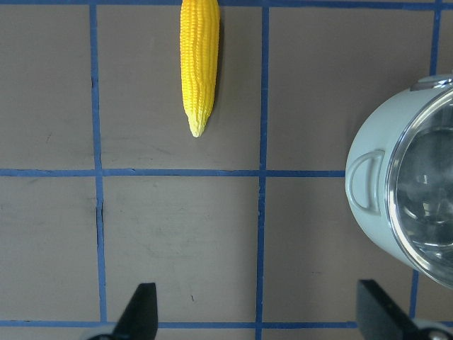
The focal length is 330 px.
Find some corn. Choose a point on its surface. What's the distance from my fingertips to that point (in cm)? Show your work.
Where the fingertips would meet: pixel (253, 288), depth ≈ 16.0 cm
Corn: pixel (200, 14), depth ≈ 41.1 cm
Ahead = object depth − fingertip depth = 41.1 − 16.0 = 25.1 cm
Right of the fingertips ≈ -4.8 cm
Down from the fingertips ≈ -25.3 cm
Straight-line distance = √(ahead² + right² + down²) = √(25.1² + (-4.8)² + (-25.3)²) = 36.0 cm
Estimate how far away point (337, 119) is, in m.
0.47
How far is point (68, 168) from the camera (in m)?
0.48
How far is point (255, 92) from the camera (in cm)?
46.8
